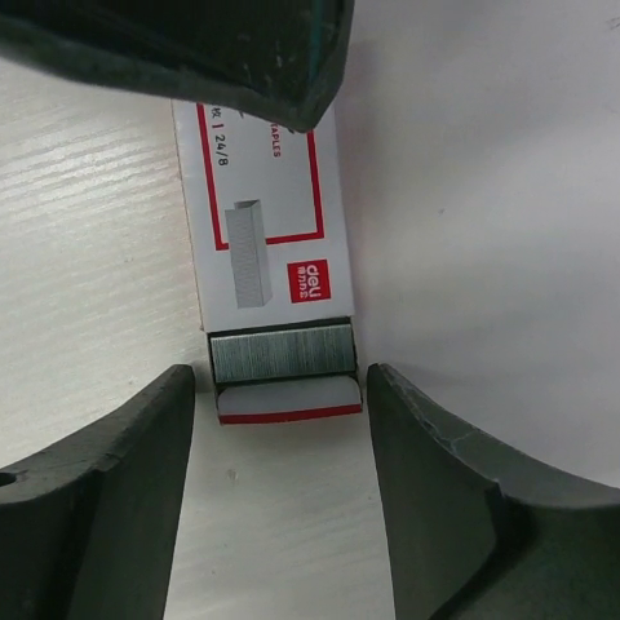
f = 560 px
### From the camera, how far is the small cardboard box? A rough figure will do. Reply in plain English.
The camera sees the small cardboard box at a depth of 0.14 m.

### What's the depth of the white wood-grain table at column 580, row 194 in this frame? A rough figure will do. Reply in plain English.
From the viewpoint of this photo, the white wood-grain table is 0.15 m away.

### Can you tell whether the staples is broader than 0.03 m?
no

